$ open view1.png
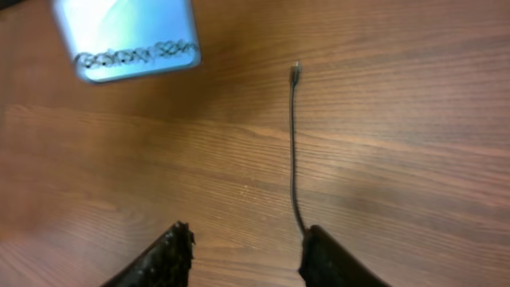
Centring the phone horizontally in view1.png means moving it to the right.
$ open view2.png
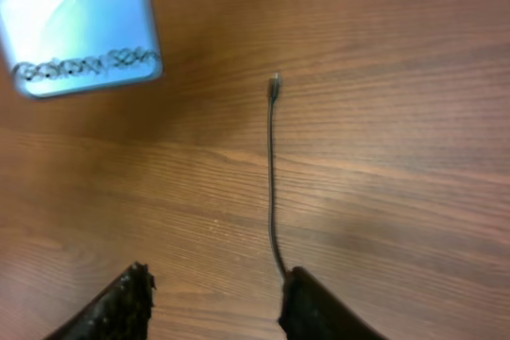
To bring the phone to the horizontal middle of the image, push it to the right.
